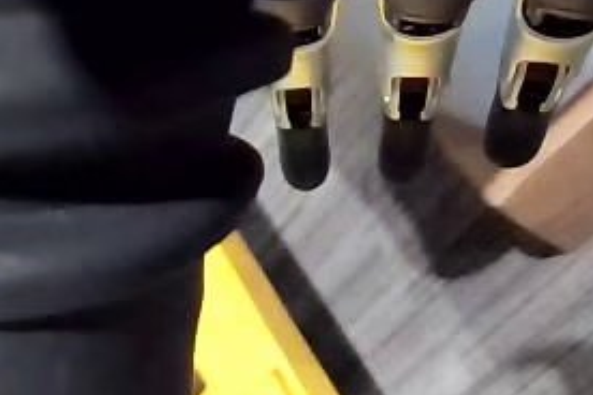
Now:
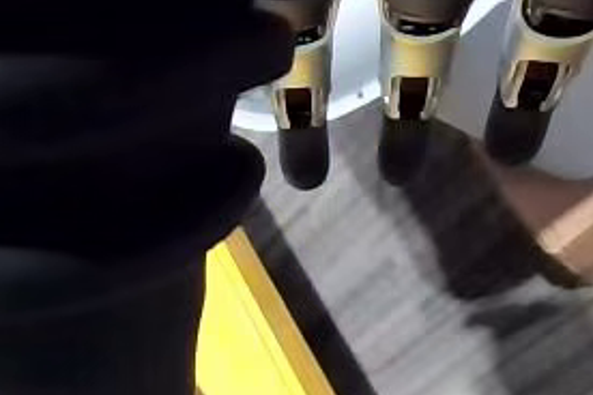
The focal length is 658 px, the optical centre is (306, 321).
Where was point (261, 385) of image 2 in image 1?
[245, 352]
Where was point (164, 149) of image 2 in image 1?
on the gripper
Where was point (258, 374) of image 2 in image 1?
[242, 343]
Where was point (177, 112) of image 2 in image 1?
on the gripper
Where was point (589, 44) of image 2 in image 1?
on the gripper
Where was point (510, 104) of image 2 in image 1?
on the gripper
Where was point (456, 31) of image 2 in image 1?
on the gripper
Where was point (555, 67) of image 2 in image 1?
on the gripper
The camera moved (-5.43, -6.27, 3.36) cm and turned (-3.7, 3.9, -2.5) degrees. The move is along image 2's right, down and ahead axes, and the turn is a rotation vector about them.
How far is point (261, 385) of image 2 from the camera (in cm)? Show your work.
Match in image 1: (245, 352)
Lens distortion: small
Without the rotation = (245, 352) rotated by (3.7, -3.9, 2.5) degrees = (199, 306)
Parallax in y = 306 − 385 = -79 px
Pixels from centre = 306 − 321 = -15 px
Depth = (focal length × move down − pixels from centre × move ahead) ÷ parallax = (658 × (-6.27) − (-15) × 3.36) ÷ (-79) = (-4125.66 − (-50.4)) ÷ (-79) = -4075.26 ÷ (-79) = 51.6 cm
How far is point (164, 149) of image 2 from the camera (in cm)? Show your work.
Match in image 1: it moves with the camera, so can't triangulate
Depth by eye ≈ 5.3 cm
